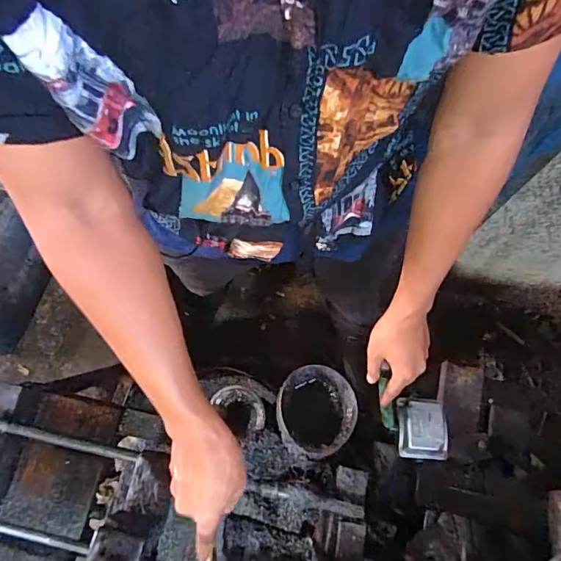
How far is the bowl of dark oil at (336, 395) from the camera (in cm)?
67.3
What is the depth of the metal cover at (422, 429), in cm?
68.8
